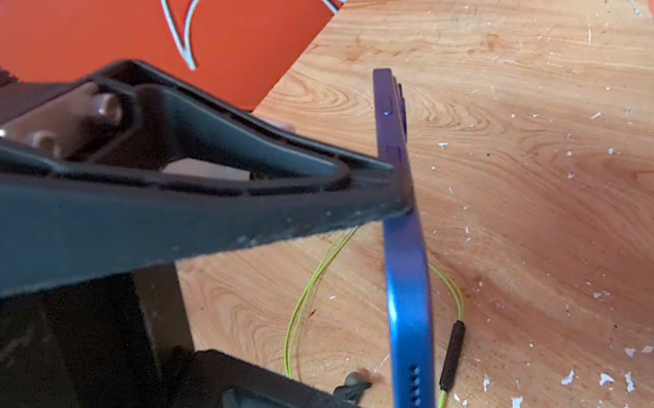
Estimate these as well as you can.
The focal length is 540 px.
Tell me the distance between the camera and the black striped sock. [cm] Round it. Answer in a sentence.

No black striped sock in view, so I can't say.

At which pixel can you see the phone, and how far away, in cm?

(409, 291), 10 centimeters

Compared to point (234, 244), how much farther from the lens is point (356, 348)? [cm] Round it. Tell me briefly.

Point (356, 348) is farther by 25 centimeters.

